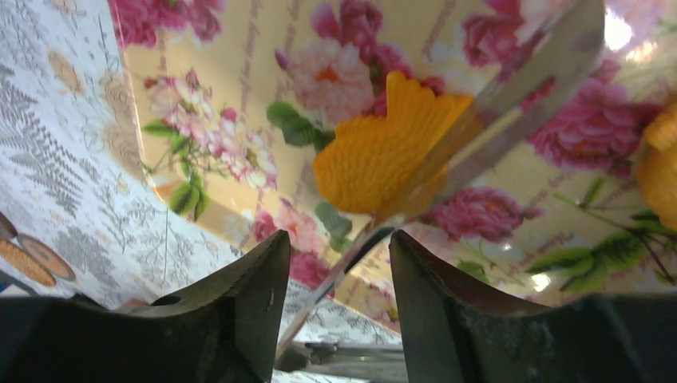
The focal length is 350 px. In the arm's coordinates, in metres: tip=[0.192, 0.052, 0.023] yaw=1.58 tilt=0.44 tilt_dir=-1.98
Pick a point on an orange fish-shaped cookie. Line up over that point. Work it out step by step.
Orange fish-shaped cookie: pixel (365, 163)
Going straight down, the gripper lands at: (354, 213)
Error right in the image ≈ 0.010 m
Error up in the image ≈ 0.041 m
Image right, in the arm's axes = (cos(yaw), sin(yaw)) = (cos(1.58), sin(1.58)) = (-0.009, 1.000)
Image up, in the arm's axes = (-sin(yaw), cos(yaw)) = (-1.000, -0.009)
Move = error right · image right + error up · image up = 0.010 · (-0.009, 1.000) + 0.041 · (-1.000, -0.009) = (-0.041, 0.010) m
Target = tip + move = (0.192, 0.052) + (-0.041, 0.010) = (0.151, 0.062) m
Length of the move = √((-0.041)² + 0.010²) = 0.042 m
Lined up before the move (within 0.02 m)? 0.042 ≥ 0.02, so no
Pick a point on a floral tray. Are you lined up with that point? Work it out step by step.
Floral tray: pixel (255, 71)
Going straight down, the gripper lands at: (354, 213)
Error right in the image ≈ -0.041 m
Error up in the image ≈ 0.061 m
Image right, in the arm's axes = (cos(yaw), sin(yaw)) = (cos(1.58), sin(1.58)) = (-0.009, 1.000)
Image up, in the arm's axes = (-sin(yaw), cos(yaw)) = (-1.000, -0.009)
Move = error right · image right + error up · image up = -0.041 · (-0.009, 1.000) + 0.061 · (-1.000, -0.009) = (-0.061, -0.042) m
Target = tip + move = (0.192, 0.052) + (-0.061, -0.042) = (0.131, 0.010) m
Length of the move = √((-0.061)² + (-0.042)²) = 0.074 m
Lined up (within 0.02 m)? 0.074 ≥ 0.02, so no
